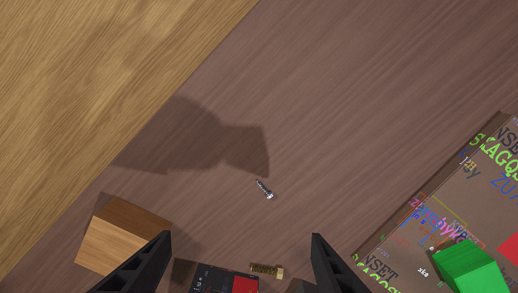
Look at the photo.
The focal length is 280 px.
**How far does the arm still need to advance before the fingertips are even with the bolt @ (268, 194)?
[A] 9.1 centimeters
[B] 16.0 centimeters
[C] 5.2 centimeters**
A

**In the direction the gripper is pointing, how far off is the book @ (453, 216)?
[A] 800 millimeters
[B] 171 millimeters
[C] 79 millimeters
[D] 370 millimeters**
C

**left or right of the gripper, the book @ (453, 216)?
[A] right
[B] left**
A

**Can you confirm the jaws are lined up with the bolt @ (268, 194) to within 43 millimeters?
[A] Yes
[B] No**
A

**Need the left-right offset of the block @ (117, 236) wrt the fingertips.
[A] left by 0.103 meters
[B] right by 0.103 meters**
A

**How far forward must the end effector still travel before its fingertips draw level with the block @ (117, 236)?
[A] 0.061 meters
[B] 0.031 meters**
A

